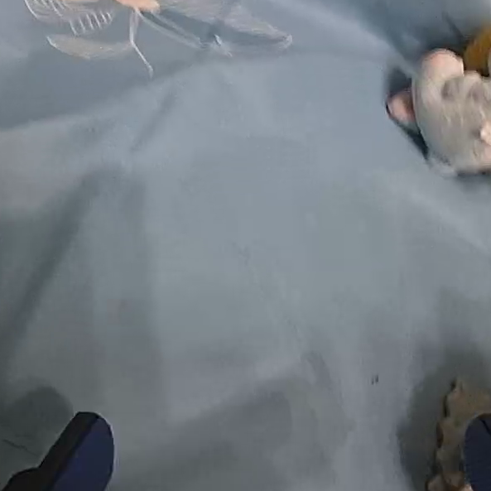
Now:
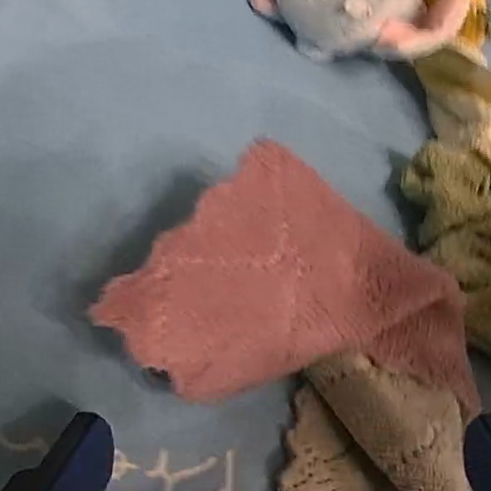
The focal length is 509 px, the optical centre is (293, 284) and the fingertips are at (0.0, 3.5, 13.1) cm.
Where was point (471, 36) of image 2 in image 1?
out of view
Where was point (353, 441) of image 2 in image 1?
out of view
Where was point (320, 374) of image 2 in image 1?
[454, 466]
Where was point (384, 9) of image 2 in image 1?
out of view
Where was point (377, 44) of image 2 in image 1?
out of view
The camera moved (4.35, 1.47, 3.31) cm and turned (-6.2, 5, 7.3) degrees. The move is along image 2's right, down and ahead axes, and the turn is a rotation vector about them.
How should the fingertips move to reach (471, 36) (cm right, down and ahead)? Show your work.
Same point in image 1: out of view, so can't triangulate
Depth: about 27.9 cm
Right of the camera: about 11.2 cm
Down from the camera: about -15.6 cm
Offset = (right, down, depth) - fingertips = (11.2, -15.6, 27.9) - (0.0, 3.5, 13.1) = (11.2, -19.1, 14.8) cm
Between the fingers? no
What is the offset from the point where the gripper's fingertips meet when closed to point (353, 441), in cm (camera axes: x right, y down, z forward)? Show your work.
Same point in image 1: out of view, so can't triangulate
Depth: about 14.9 cm
Right of the camera: about 1.9 cm
Down from the camera: about 4.8 cm
Offset = (right, down, depth) - fingertips = (1.9, 4.8, 14.9) - (0.0, 3.5, 13.1) = (1.9, 1.3, 1.8) cm
Between the fingers? maybe
